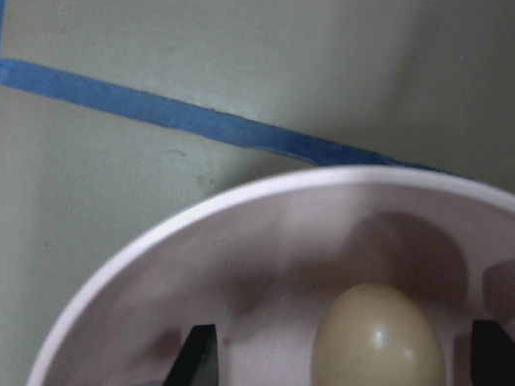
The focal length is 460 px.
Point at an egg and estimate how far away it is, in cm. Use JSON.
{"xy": [377, 358], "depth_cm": 13.4}
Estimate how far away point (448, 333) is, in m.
0.14
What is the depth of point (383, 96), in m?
0.15
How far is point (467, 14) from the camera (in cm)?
15.1
